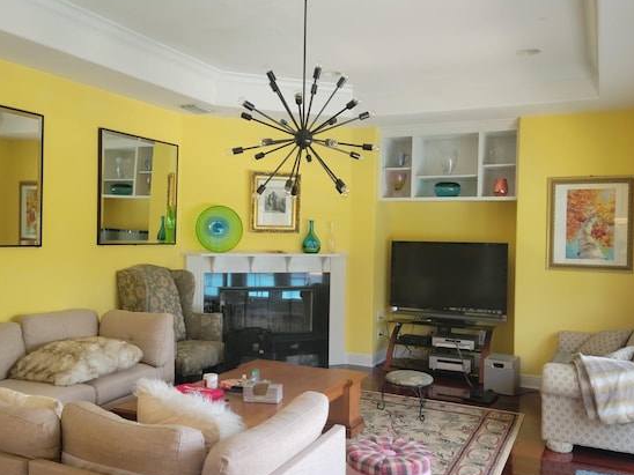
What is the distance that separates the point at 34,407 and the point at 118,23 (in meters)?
2.99

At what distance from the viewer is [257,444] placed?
187 centimetres

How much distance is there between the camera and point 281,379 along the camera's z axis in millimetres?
4061

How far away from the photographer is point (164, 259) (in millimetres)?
5602

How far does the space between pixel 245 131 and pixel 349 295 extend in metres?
2.15

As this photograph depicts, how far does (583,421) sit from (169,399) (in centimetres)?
304

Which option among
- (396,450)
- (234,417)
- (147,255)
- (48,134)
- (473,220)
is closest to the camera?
(234,417)

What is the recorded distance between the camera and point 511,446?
4046 millimetres

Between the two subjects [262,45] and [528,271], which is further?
[528,271]

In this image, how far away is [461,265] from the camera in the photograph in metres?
6.12

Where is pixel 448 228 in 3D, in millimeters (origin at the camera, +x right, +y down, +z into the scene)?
(1505, -105, 6586)

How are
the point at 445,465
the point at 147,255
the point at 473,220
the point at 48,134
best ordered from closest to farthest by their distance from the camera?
the point at 445,465 < the point at 48,134 < the point at 147,255 < the point at 473,220

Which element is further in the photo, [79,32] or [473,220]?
[473,220]

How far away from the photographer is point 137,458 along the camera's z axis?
1843 millimetres

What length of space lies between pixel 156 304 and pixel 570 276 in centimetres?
385

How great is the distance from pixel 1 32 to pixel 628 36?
3.72 m

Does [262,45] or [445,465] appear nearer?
[445,465]

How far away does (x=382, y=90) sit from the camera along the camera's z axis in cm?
579

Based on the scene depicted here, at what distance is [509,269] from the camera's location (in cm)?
618

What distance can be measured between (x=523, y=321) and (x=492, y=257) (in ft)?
2.42

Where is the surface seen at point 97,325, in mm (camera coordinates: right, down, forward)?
(-1788, 717, 4644)

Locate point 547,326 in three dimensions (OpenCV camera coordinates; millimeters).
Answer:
(2240, 866, 5565)

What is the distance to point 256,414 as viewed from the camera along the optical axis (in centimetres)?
331
